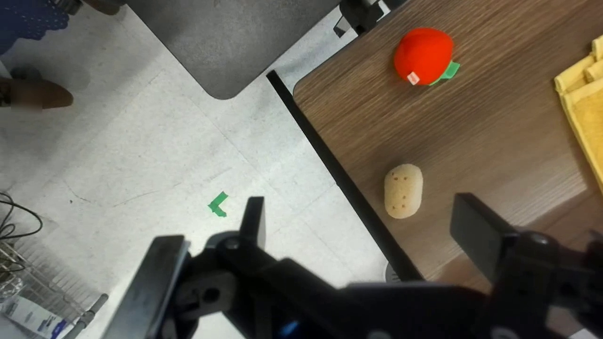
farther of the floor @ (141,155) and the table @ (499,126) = floor
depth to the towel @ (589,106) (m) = 0.360
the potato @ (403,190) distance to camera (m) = 0.353
